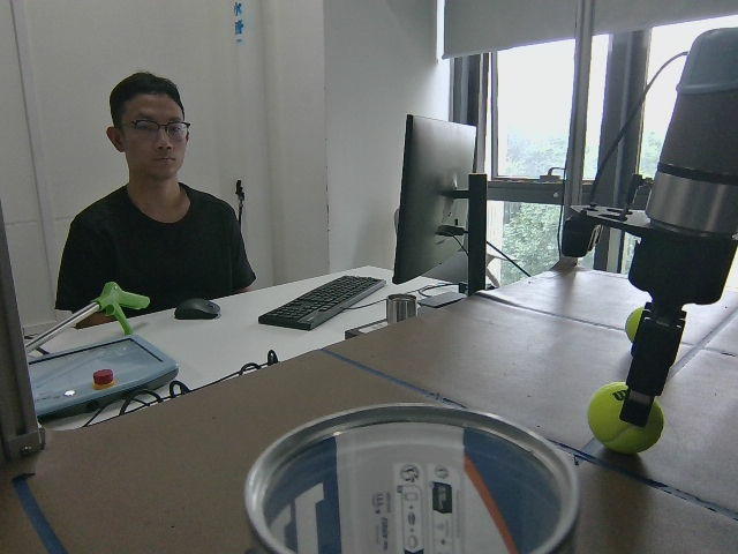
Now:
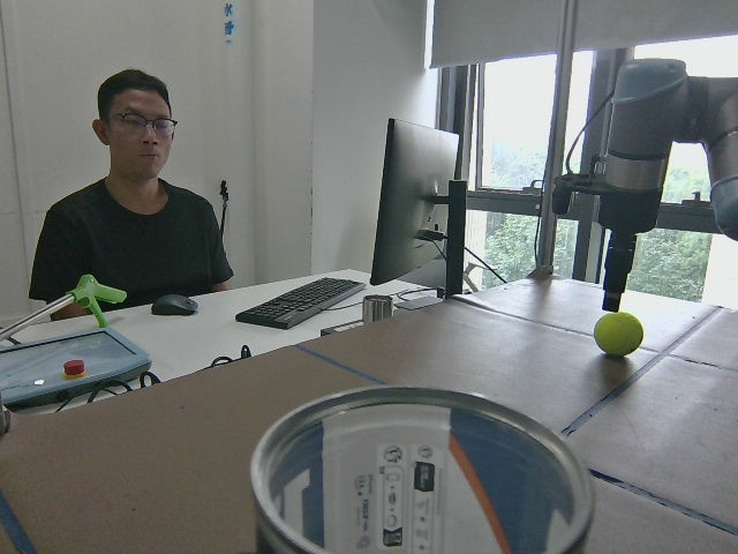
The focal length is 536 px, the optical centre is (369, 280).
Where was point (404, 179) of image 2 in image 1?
[424, 175]
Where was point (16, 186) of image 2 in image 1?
[36, 194]
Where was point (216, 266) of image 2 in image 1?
[237, 268]
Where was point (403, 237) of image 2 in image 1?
[424, 233]
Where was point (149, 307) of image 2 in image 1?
[172, 312]
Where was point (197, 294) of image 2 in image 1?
[219, 297]
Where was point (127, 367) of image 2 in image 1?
[155, 375]
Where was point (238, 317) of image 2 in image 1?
[260, 320]
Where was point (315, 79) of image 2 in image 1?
[327, 75]
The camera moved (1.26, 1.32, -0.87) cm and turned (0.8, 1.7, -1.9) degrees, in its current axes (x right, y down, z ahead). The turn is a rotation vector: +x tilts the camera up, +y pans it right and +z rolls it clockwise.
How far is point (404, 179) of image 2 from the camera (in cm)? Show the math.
Same point in image 1: (424, 175)
Lens distortion: small
Corrected for the turn = (424, 175) rotated by (-0.8, -1.7, 1.9) degrees = (411, 185)
Shift in x = 411 - 404 = 7 px, too small to triangulate
Estimated depth ≈ 106.9 cm
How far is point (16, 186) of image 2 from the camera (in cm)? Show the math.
Same point in image 1: (36, 194)
Lens distortion: small
Corrected for the turn = (36, 194) rotated by (-0.8, -1.7, 1.9) degrees = (17, 189)
Shift in y = 189 - 186 = 3 px, too small to triangulate
Estimated depth ≈ 216.5 cm
